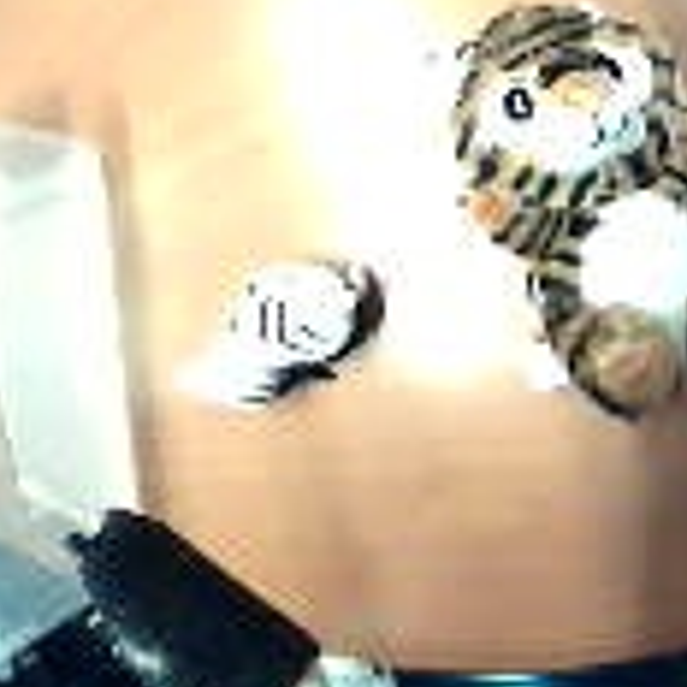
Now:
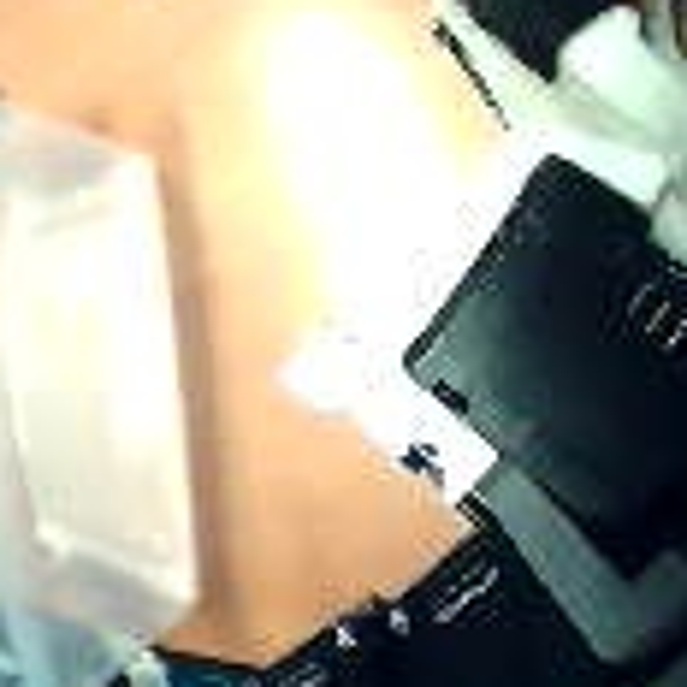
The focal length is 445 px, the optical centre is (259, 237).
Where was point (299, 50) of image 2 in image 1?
[233, 33]
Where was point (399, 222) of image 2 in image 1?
[319, 216]
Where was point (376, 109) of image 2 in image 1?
[301, 97]
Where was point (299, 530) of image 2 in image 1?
[231, 501]
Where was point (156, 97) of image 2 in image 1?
[109, 80]
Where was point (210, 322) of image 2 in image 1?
[154, 303]
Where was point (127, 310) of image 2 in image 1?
[71, 294]
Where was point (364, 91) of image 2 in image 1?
[291, 78]
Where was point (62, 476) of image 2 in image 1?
[8, 445]
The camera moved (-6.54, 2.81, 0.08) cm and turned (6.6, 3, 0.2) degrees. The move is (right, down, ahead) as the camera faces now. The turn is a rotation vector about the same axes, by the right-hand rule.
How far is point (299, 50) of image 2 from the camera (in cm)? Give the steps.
Match in image 1: (233, 33)
Lens distortion: too large to triangulate
Estimated depth ≈ 31.7 cm
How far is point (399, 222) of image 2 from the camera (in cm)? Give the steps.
Match in image 1: (319, 216)
Lens distortion: small
Corrected for the turn = (319, 216) rotated by (-6.6, -3, -0.2) degrees = (295, 267)
Shift in x = 295 − 399 = -104 px
Pixels from centre = 295 − 259 = 36 px
Depth = (focal length × move right − pixels from centre × move ahead) ÷ shift = (445 × (-6.54) − 36 × 0.08) ÷ (-104) = (-2910.3 − 2.88) ÷ (-104) = -2913.18 ÷ (-104) = 28.0 cm
